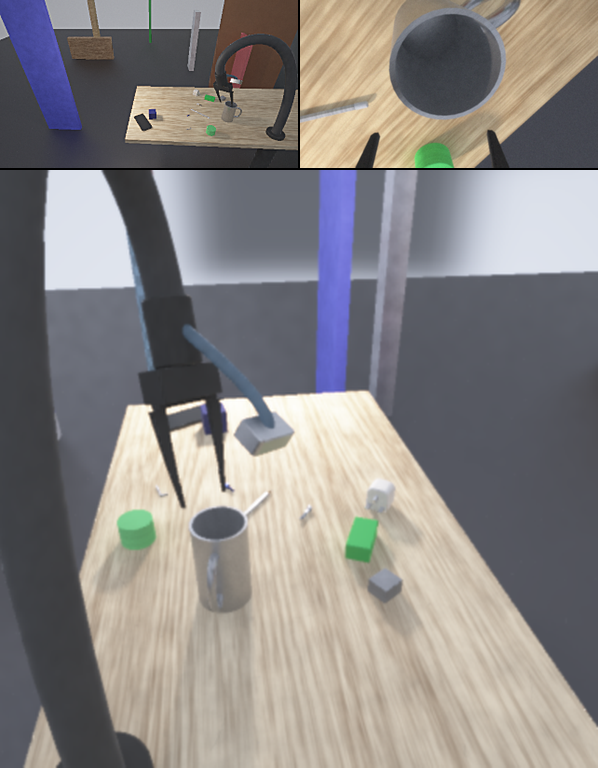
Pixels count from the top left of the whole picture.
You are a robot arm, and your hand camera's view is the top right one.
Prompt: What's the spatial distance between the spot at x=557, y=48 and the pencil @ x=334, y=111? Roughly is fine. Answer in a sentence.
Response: I'd say 273mm.

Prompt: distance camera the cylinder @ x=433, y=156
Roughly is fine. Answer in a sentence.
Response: It's roughly 268mm from the lens.

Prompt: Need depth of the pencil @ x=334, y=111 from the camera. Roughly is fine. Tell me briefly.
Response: Approximately 236mm.

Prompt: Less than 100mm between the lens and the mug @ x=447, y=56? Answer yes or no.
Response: no

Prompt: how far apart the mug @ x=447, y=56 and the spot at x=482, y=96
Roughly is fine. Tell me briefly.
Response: About 96mm apart.

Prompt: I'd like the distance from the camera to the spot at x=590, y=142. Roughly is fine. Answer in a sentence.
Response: I'd estimate 1328mm.

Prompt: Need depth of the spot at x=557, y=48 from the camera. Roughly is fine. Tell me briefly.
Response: About 267mm from the camera.

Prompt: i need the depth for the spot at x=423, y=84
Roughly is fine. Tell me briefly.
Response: Maybe 170mm.

